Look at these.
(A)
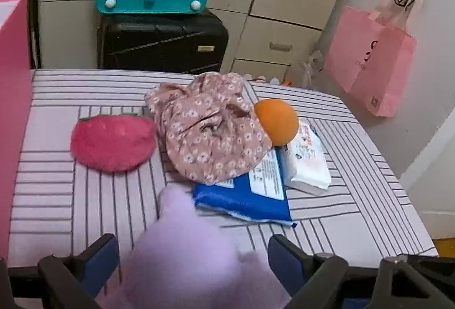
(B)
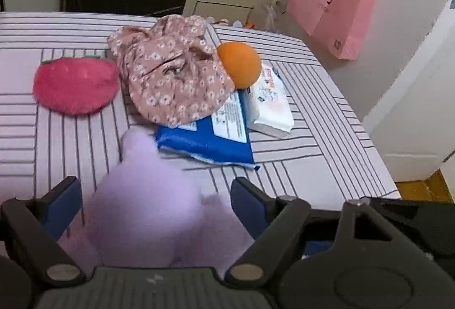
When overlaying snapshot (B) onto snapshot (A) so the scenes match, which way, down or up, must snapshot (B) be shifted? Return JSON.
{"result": "down"}
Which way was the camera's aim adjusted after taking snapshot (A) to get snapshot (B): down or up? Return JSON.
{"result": "down"}
